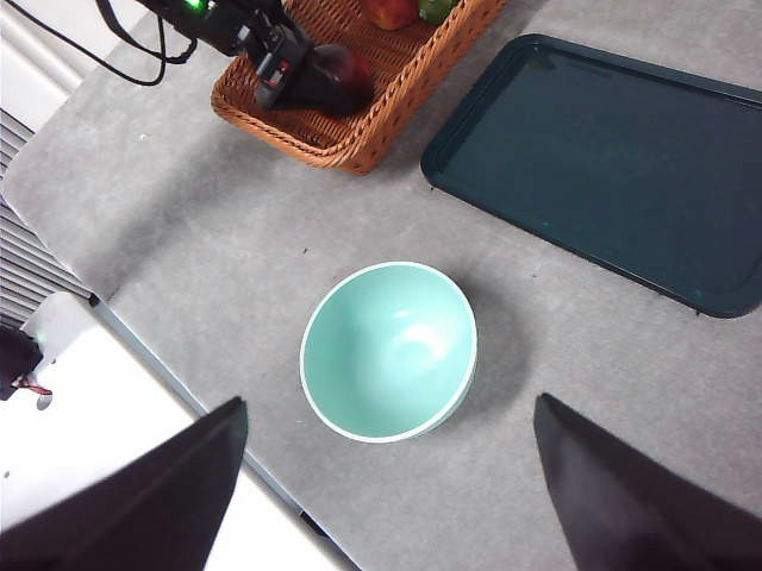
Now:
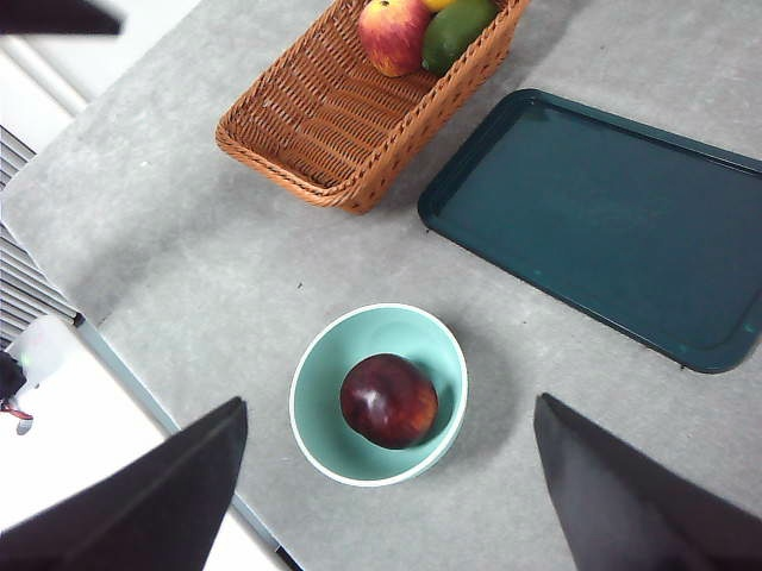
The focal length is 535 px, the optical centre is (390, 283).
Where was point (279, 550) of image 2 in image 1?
[301, 511]
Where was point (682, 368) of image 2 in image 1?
[698, 313]
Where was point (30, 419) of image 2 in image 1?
[49, 394]
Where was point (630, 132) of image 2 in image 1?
[639, 73]
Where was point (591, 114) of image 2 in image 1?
[598, 57]
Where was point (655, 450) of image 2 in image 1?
[671, 397]
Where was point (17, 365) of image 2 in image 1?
[33, 342]
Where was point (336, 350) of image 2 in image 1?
[343, 312]
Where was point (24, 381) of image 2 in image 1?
[41, 357]
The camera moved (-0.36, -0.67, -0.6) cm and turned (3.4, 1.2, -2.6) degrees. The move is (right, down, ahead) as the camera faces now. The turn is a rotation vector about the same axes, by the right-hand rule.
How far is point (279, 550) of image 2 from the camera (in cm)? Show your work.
Match in image 1: (301, 511)
Lens distortion: small
Corrected for the turn = (301, 511) rotated by (-3.4, -1.2, 2.6) degrees = (275, 546)
Parallax in x = 275 - 279 = -4 px, too small to triangulate
Depth ~ 37.6 cm
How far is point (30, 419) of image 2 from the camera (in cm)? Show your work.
Match in image 1: (49, 394)
Lens distortion: small
Corrected for the turn = (49, 394) rotated by (-3.4, -1.2, 2.6) degrees = (23, 413)
Parallax in x = 23 - 30 = -7 px, too small to triangulate
Depth ~ 49.3 cm
